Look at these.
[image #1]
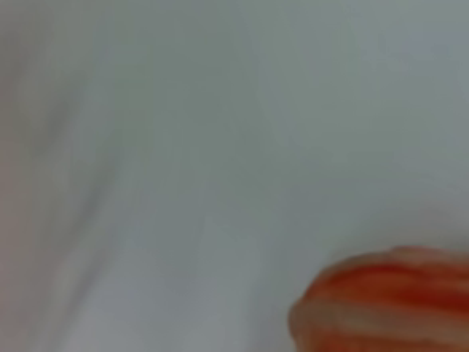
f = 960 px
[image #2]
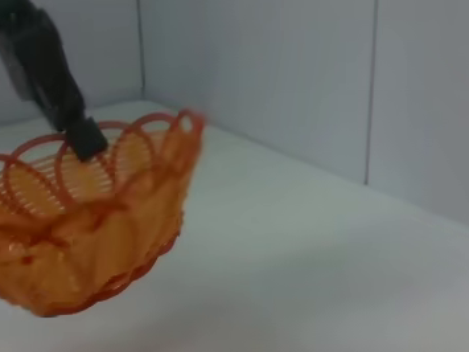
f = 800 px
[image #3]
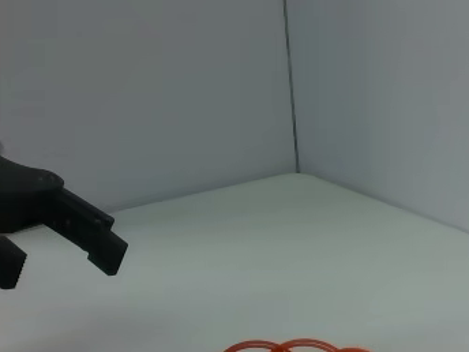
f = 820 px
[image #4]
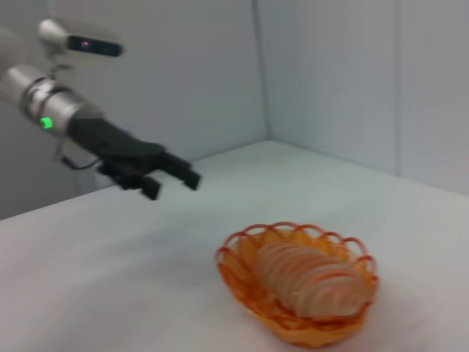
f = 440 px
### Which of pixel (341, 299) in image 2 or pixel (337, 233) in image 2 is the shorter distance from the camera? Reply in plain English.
Looks like pixel (341, 299) in image 2.

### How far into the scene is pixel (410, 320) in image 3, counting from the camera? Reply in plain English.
574 millimeters, roughly.

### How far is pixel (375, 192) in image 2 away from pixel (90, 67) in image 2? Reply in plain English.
That's roughly 425 millimeters.

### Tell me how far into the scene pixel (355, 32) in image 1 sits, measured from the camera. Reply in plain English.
273 millimeters.

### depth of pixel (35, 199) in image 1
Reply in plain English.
Its depth is about 274 millimeters.

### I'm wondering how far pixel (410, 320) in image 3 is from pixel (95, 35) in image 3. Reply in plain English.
Roughly 471 millimeters.

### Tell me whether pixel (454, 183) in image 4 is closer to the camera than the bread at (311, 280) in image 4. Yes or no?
no

